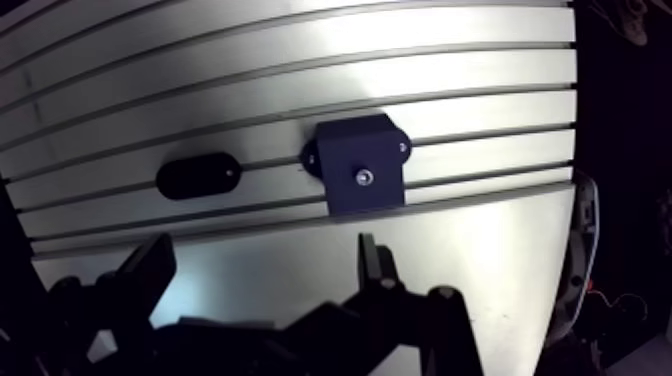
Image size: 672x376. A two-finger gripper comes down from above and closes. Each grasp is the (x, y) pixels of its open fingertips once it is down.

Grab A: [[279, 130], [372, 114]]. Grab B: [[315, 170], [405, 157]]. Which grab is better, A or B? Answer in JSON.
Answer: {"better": "B", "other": "slips"}

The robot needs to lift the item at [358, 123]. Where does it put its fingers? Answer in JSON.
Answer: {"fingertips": [[314, 170], [406, 159]]}

